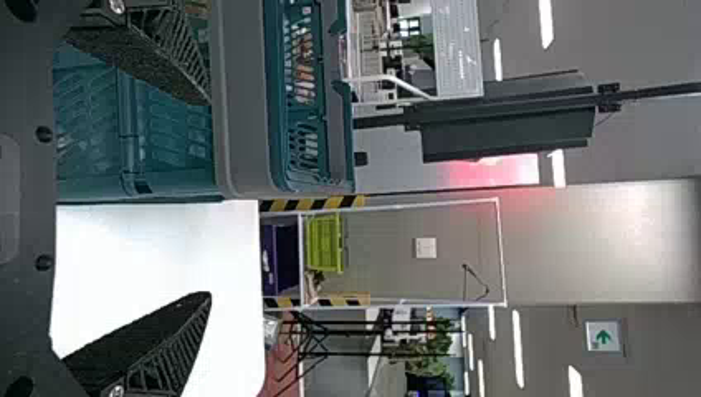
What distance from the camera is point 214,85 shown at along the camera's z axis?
28.2 centimetres

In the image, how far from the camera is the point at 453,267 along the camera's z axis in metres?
2.219

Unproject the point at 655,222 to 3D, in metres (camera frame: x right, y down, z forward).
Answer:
(1.711, 0.146, 2.031)

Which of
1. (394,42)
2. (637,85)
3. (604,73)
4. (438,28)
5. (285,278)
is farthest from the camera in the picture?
(394,42)

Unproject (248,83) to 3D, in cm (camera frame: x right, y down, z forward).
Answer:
(-8.4, -8.9, 28.1)

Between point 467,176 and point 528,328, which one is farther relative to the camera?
point 528,328

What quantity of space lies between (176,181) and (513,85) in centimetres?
160.7

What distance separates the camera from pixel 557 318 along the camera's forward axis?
305.2 centimetres

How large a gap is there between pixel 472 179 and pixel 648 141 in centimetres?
128.7

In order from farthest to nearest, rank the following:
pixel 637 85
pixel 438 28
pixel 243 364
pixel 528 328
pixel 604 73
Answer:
pixel 528 328 → pixel 604 73 → pixel 637 85 → pixel 438 28 → pixel 243 364

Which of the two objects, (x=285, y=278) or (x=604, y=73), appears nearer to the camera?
(x=285, y=278)

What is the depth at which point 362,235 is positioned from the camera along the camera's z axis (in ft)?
7.699

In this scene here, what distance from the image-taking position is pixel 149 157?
1.010 feet

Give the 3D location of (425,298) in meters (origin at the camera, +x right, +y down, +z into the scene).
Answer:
(0.434, 0.633, 2.232)

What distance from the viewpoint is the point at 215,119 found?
0.282m

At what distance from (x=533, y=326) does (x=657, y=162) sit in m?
1.666

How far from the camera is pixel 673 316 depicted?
7.925ft

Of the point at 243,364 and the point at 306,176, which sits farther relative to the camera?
the point at 243,364

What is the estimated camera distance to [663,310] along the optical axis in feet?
8.176

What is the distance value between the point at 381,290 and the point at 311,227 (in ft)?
2.067

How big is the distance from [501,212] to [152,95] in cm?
217.6

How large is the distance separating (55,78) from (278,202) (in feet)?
7.111

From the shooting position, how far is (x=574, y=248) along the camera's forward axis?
6.894 ft
